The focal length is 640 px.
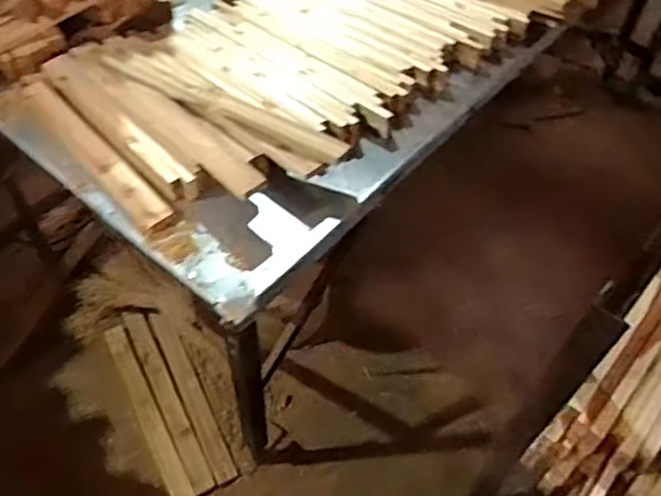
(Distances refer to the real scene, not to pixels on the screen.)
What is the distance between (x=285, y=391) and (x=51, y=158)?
76.4 centimetres

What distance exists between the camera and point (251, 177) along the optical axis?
1.053 metres

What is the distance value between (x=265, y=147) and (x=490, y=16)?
2.130 feet

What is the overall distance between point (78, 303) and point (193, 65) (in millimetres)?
770

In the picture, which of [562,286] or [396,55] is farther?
[562,286]

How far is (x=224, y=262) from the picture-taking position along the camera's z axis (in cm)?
102.0

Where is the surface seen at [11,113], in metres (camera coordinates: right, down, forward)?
(-0.647, -0.273, 1.221)

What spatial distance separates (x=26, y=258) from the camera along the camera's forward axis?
1667 millimetres

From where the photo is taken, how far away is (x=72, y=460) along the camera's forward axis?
139.4cm

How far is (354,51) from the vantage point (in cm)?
131.8

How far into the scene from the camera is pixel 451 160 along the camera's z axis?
170.5cm

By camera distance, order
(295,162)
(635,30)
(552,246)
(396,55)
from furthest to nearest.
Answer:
(635,30), (552,246), (396,55), (295,162)

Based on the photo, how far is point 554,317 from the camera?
171.0 centimetres

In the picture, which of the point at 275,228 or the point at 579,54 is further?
the point at 579,54

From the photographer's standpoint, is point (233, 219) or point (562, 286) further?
point (562, 286)

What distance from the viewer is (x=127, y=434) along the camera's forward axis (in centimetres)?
146.7

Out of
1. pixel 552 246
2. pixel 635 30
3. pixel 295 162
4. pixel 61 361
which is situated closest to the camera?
pixel 295 162

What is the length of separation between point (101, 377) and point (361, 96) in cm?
89.1

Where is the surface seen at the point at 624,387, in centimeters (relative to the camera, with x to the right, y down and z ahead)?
(39.4, 18.4, 95.3)

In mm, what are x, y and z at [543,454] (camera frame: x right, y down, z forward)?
(297, 288, 992)

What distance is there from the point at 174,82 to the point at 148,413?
79.9cm

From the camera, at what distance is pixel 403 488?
4.656ft

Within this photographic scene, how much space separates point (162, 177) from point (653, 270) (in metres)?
0.820
